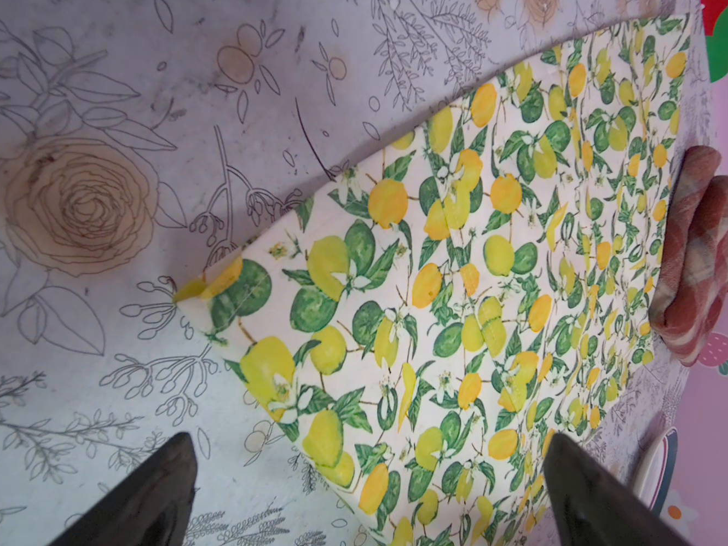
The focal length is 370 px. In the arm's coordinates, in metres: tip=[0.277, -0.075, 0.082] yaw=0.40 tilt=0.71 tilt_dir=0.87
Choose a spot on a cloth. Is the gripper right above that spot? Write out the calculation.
Cloth: pixel (462, 270)
Going straight down, the gripper lands at: (276, 365)
Gap right in the image: about 0.124 m
Gap up in the image: about 0.013 m
Image right, in the arm's axes = (cos(yaw), sin(yaw)) = (cos(0.40), sin(0.40)) = (0.921, 0.389)
Image up, in the arm's axes = (-sin(yaw), cos(yaw)) = (-0.389, 0.921)
Move = gap right * image right + gap up * image up = 0.124 * (0.921, 0.389) + 0.013 * (-0.389, 0.921) = (0.109, 0.060) m
Goal = tip + move = (0.277, -0.075) + (0.109, 0.060) = (0.386, -0.015) m
Length of the move = sqrt(0.109^2 + 0.060^2) = 0.124 m
Lined up (within 0.02 m)? 0.124 >= 0.02, so no
